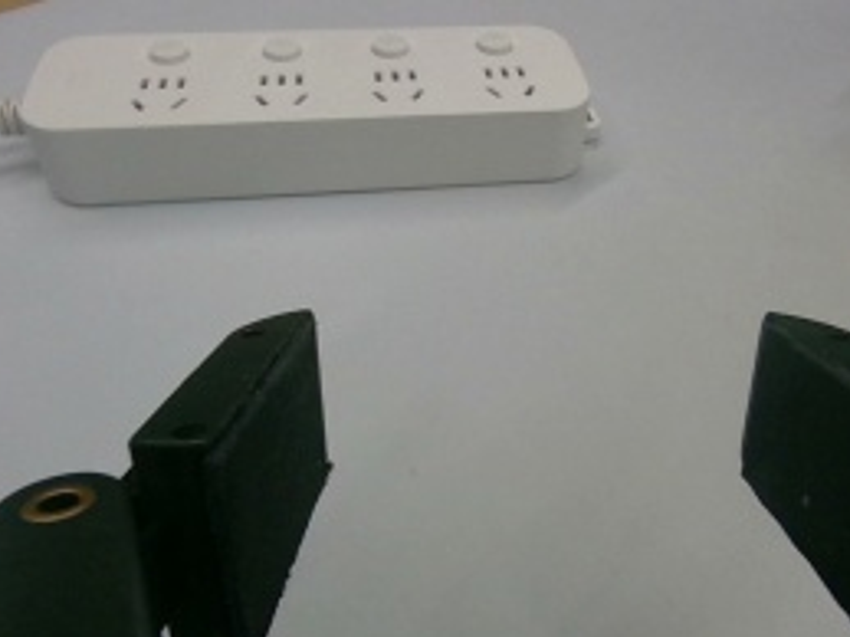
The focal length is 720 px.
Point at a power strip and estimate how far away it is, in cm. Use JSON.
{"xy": [198, 116], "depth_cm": 24.4}
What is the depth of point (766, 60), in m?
0.36
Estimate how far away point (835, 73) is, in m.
0.36
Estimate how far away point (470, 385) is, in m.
0.22
